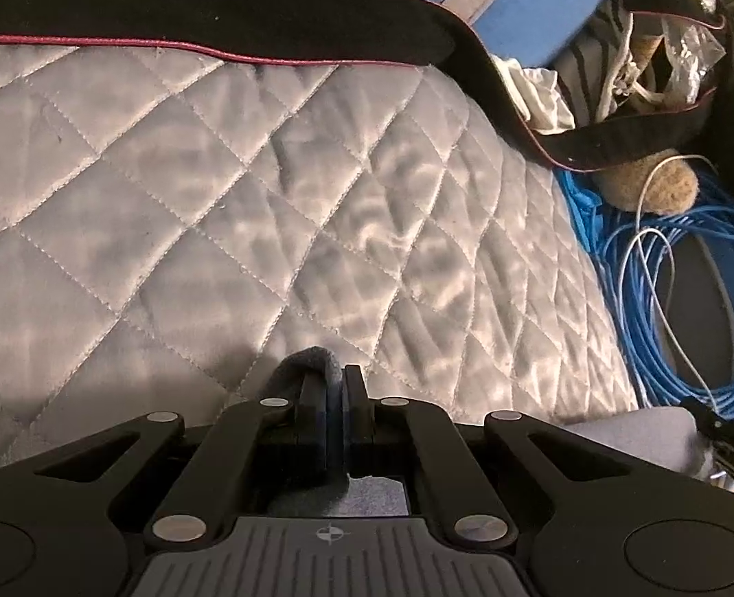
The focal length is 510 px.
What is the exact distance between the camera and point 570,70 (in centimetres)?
45.9

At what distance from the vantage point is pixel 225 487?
72mm

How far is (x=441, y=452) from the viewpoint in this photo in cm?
8.7

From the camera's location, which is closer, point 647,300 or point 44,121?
point 44,121

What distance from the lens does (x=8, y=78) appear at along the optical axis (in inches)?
5.31

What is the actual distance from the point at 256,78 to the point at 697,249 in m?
0.529

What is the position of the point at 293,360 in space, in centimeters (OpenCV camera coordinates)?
(-2.4, 2.1, 16.8)

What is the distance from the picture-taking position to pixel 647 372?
1.434ft

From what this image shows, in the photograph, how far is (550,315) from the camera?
325 mm

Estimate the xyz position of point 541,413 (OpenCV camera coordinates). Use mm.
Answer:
(97, 64, 270)

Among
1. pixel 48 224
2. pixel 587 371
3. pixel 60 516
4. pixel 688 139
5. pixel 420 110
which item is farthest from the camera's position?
pixel 688 139

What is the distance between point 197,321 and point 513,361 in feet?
0.580

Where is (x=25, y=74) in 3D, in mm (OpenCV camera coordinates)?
(-121, -79, 141)

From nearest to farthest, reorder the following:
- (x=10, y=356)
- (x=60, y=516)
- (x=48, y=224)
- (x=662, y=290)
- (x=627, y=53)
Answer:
(x=60, y=516)
(x=10, y=356)
(x=48, y=224)
(x=627, y=53)
(x=662, y=290)

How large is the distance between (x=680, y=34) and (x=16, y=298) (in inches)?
23.65

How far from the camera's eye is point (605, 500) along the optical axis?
0.068 m

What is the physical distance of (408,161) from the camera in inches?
10.47

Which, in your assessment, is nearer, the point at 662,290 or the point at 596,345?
the point at 596,345

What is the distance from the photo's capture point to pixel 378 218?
24.2 centimetres

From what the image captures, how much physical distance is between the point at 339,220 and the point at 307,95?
0.071 m

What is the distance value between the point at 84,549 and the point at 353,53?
0.268 meters

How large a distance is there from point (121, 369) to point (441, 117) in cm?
24.2

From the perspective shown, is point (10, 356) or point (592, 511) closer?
point (592, 511)
